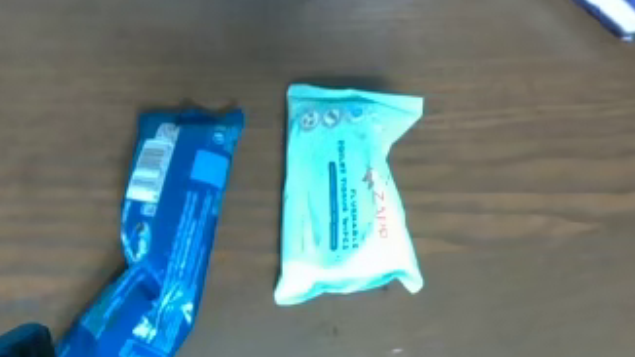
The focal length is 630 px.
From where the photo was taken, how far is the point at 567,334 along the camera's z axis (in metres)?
0.394

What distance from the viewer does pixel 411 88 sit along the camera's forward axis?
1.373 ft

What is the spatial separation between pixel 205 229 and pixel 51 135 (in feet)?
0.358

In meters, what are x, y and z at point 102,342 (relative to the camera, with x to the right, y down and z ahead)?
(-0.103, 0.078, 0.317)

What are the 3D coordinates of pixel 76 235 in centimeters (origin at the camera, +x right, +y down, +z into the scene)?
(-13.2, 3.1, 35.9)

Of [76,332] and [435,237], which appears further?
[435,237]

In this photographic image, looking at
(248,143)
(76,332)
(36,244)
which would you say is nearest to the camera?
(76,332)

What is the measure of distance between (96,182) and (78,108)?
0.046m

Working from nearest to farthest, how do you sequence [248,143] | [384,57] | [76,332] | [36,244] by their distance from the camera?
[76,332]
[36,244]
[248,143]
[384,57]

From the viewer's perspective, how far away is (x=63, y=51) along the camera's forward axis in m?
0.384

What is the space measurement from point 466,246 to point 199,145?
0.175 m

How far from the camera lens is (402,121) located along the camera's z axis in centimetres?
36.4

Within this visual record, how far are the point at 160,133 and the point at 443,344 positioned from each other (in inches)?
8.03

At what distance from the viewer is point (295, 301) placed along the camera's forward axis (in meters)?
0.368

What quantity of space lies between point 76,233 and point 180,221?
66mm

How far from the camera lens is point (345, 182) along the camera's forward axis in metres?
0.351

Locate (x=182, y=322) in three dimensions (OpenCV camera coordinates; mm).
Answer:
(-69, 74, 335)

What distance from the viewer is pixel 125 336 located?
1.048ft

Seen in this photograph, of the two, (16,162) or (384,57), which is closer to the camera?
(16,162)

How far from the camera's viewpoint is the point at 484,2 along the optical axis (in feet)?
1.468

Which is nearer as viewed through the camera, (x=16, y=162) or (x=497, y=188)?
(x=16, y=162)

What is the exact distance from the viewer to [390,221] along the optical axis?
0.342m

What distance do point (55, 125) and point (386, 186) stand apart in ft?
0.635
